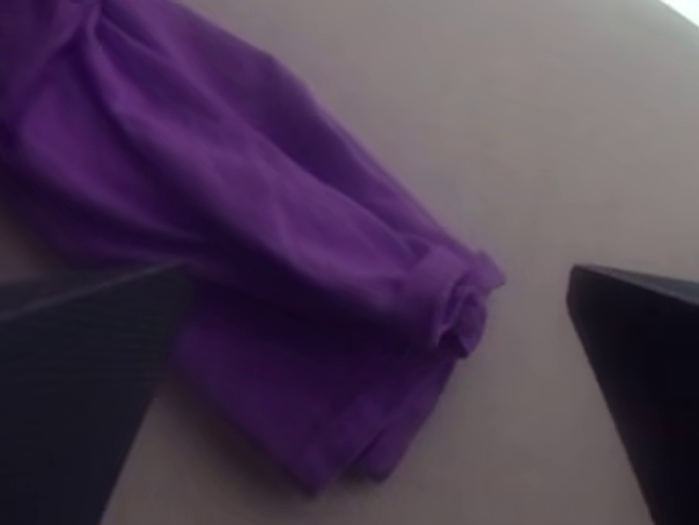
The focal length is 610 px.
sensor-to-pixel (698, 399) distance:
6.8 centimetres
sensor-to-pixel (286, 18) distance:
33.5 centimetres
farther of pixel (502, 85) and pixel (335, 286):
Pixel (502, 85)
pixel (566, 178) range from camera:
29.8 centimetres
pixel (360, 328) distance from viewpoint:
25.0 centimetres
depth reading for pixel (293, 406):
25.1 centimetres
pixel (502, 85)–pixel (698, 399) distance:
27.7 centimetres
